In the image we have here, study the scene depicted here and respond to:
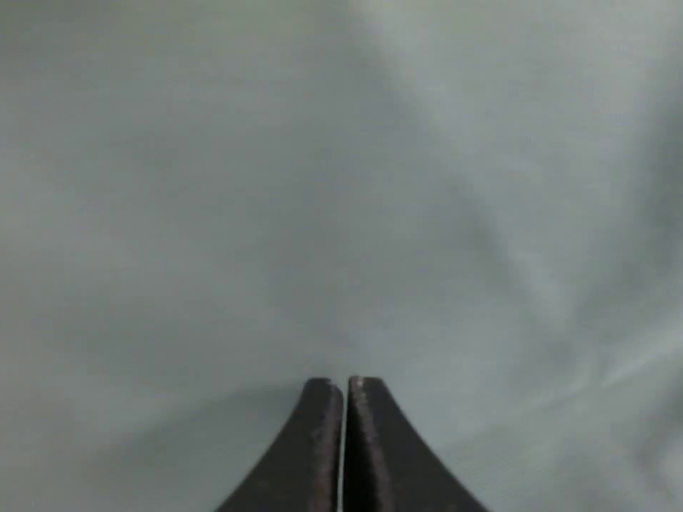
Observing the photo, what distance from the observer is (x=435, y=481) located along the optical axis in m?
0.081

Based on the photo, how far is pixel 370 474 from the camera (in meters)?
0.084

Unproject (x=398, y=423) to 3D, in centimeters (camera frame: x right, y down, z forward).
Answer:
(0.8, 2.5, 9.6)

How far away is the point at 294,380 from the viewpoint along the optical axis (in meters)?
0.154

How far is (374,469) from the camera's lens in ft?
0.275

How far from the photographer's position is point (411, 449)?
0.292ft

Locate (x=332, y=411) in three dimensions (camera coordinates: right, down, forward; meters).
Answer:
(-0.001, 0.024, 0.099)

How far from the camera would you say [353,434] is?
9.9 centimetres

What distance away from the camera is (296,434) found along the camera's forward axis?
0.302 ft

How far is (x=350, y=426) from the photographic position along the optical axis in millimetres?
102

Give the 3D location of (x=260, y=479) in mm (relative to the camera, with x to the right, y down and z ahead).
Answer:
(-10, 28, 80)

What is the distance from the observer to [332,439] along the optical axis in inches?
3.69
